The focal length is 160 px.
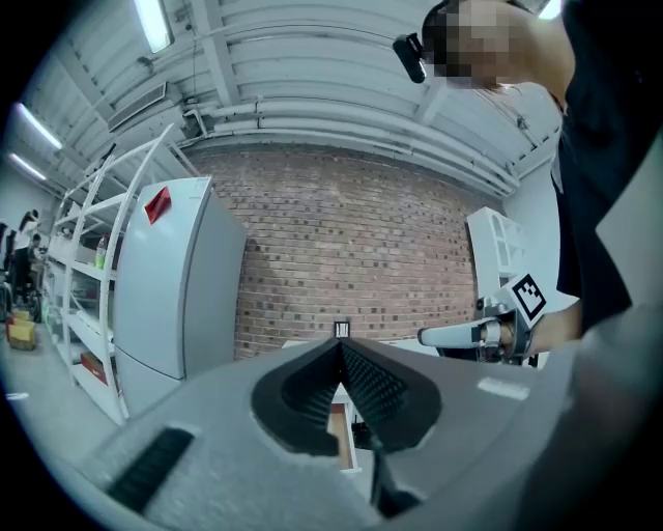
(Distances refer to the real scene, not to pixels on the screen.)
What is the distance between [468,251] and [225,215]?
7.039ft

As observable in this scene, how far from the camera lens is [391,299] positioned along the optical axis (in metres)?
1.171

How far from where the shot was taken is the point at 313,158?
1357 mm

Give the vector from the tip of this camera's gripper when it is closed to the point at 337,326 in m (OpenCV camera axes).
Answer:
(0.004, 0.395, 0.947)

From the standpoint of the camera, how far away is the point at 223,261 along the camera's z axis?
77.0cm

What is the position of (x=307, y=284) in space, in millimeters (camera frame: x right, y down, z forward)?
(-204, 159, 1110)

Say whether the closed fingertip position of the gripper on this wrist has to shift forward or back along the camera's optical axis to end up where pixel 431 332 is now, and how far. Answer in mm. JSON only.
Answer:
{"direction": "forward", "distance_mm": 75}

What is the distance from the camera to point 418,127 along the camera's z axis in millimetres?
1088

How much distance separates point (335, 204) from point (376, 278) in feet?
2.277

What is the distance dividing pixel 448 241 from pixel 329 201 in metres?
1.215

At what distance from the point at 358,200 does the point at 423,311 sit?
110.0 centimetres

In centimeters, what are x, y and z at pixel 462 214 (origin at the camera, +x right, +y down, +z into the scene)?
(147.5, -56.3, 148.7)

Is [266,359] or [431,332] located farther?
[431,332]

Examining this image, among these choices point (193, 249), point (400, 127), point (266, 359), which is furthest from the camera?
point (400, 127)

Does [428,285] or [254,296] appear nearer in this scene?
[254,296]

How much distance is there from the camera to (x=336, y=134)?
1225 mm

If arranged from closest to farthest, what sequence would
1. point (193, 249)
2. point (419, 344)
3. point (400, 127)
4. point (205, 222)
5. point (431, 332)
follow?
point (431, 332) → point (193, 249) → point (205, 222) → point (419, 344) → point (400, 127)

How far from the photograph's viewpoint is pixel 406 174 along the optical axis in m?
1.471

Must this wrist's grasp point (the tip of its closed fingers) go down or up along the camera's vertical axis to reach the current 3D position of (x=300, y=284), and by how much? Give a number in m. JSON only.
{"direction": "down", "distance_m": 0.106}

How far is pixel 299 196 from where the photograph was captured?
1248 millimetres

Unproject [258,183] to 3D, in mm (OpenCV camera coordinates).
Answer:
(-686, -709, 1228)

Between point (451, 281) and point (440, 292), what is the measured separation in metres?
0.180

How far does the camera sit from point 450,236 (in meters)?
1.384

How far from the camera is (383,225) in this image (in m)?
1.293

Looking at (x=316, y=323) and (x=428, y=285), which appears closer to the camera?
(x=316, y=323)

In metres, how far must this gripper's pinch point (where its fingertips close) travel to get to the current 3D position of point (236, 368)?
0.075

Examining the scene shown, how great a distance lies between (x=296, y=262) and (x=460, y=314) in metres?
1.566
